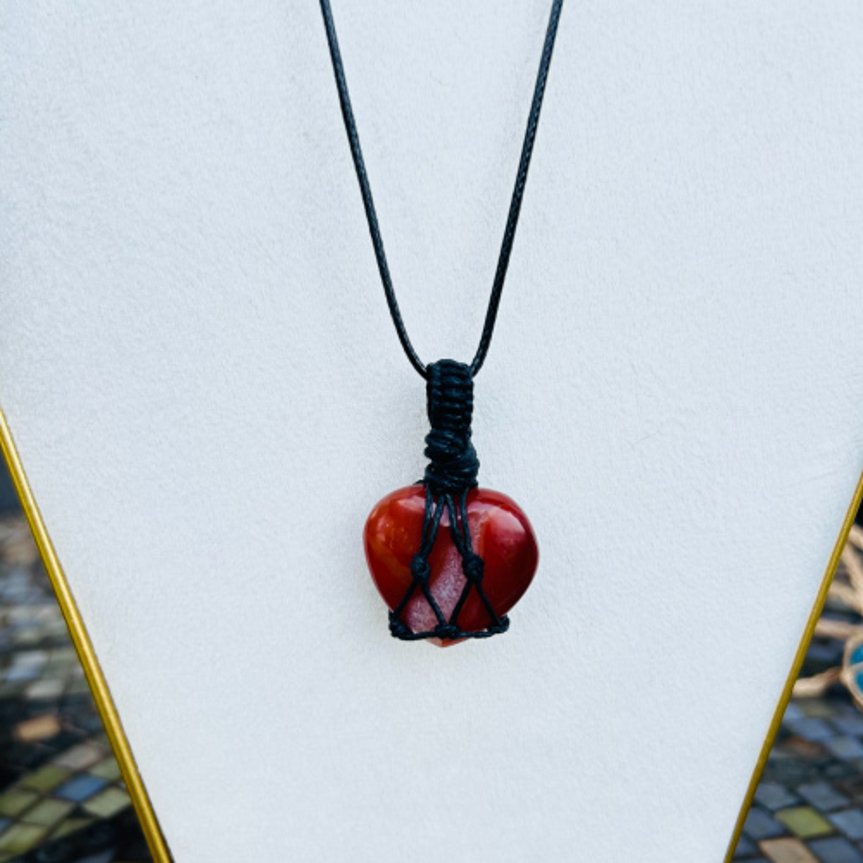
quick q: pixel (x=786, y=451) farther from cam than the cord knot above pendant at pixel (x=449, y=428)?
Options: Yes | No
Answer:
Yes
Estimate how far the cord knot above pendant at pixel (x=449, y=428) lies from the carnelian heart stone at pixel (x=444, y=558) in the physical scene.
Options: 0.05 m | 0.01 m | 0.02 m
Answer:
0.02 m
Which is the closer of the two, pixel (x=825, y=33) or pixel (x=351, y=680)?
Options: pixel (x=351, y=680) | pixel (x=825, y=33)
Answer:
pixel (x=825, y=33)
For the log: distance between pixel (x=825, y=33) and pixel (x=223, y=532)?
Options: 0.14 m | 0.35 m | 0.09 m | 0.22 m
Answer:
0.14 m
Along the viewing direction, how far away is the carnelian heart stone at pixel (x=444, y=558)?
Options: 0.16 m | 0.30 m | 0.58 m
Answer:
0.16 m
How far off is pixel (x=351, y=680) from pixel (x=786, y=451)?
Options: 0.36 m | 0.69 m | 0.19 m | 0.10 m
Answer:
0.10 m
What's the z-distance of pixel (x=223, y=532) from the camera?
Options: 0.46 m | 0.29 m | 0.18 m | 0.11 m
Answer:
0.18 m
